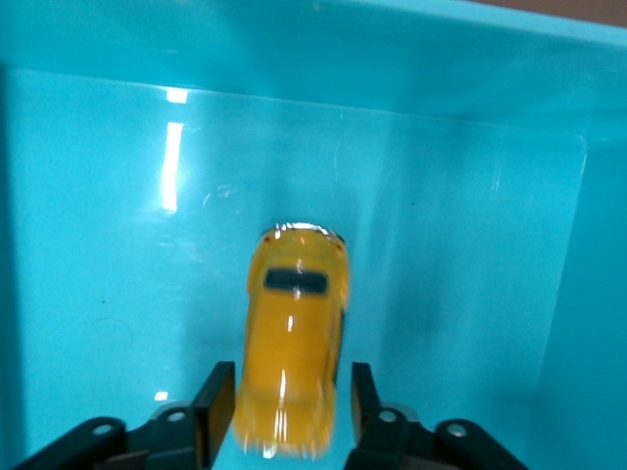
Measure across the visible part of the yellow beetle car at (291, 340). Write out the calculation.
Physical size ≈ 3.8 cm
Opposite edges: (245, 336), (339, 346)
Apparent size = √((339 - 245)² + (346 - 336)²) = 95 px
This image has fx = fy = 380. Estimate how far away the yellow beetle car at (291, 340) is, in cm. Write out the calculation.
Distance from the camera = focal length × physical size / apparent size = 380 × 3.8 / 95 = 15.2 cm
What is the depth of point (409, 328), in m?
0.214
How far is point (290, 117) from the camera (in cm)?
18.0
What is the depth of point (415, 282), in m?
0.209
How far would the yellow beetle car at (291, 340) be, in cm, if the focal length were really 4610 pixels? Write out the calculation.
Distance from the camera = focal length × physical size / apparent size = 4610 × 3.8 / 95 = 184.4 cm
